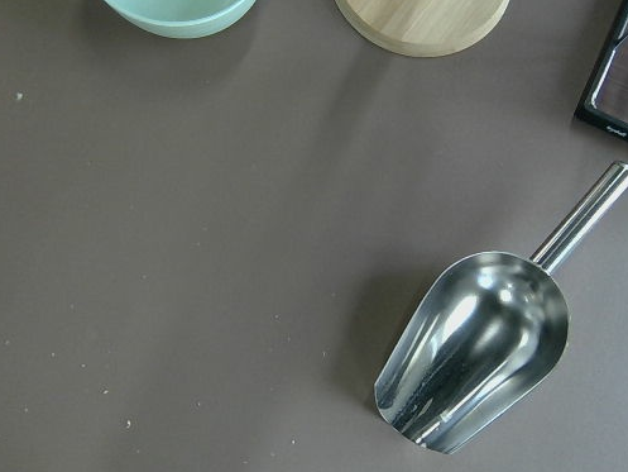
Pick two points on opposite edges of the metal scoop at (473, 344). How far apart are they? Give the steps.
Physical span ~ 19.5 cm
Endpoints: (393, 425), (594, 224)
Apparent span = sqrt((594 - 393)**2 + (425 - 224)**2) = 284 px
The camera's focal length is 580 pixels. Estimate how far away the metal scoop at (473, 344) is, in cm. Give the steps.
Depth = focal length * physical span / apparent span = 580 * 19.5 / 284 = 39.8 cm
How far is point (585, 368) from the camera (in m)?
0.43
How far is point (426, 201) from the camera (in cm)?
44.4
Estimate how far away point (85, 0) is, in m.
0.46
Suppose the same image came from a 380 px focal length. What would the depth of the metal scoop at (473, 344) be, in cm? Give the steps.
Depth = focal length * physical span / apparent span = 380 * 19.5 / 284 = 26.1 cm
